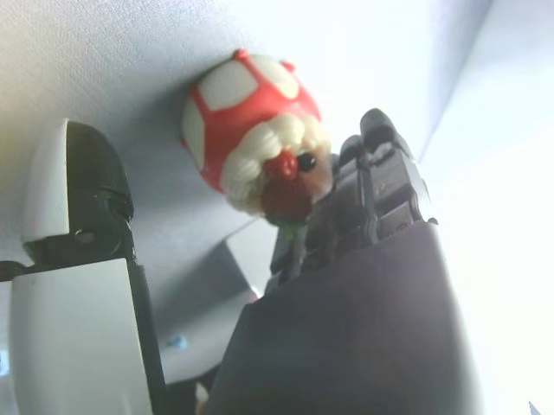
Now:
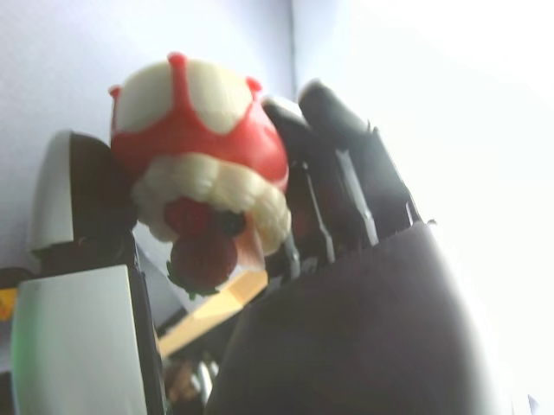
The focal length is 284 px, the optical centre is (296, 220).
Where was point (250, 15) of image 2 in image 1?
[418, 94]
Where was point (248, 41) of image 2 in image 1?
[405, 117]
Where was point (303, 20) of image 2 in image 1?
[463, 98]
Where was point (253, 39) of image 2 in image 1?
[409, 115]
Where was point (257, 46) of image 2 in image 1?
[410, 121]
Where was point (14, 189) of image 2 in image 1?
[161, 254]
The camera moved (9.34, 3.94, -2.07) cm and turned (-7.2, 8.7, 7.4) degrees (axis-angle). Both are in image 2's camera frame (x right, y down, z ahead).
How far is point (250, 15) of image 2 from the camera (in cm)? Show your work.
Same point in image 1: (418, 94)
Lens distortion: small
With the camera's turn undone = (418, 94) rotated by (7.2, -8.7, -7.4) degrees = (357, 44)
Disparity in x = 357 - 250 = 107 px
Pixels from centre = 357 - 296 = 61 px
Depth = (focal length × move right - pixels from centre × move ahead) / disparity = (284 × 9.34 - 61 × (-2.07)) / 107 = (2652.56 - (-126.27)) / 107 = 2778.83 / 107 = 26.0 cm
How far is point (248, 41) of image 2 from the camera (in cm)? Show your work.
Same point in image 1: (405, 117)
Lens distortion: small
With the camera's turn undone = (405, 117) rotated by (7.2, -8.7, -7.4) degrees = (346, 69)
Disparity in x = 346 - 248 = 98 px
Pixels from centre = 346 - 296 = 50 px
Depth = (focal length × move right - pixels from centre × move ahead) / disparity = (284 × 9.34 - 50 × (-2.07)) / 98 = (2652.56 - (-103.5)) / 98 = 2756.06 / 98 = 28.1 cm
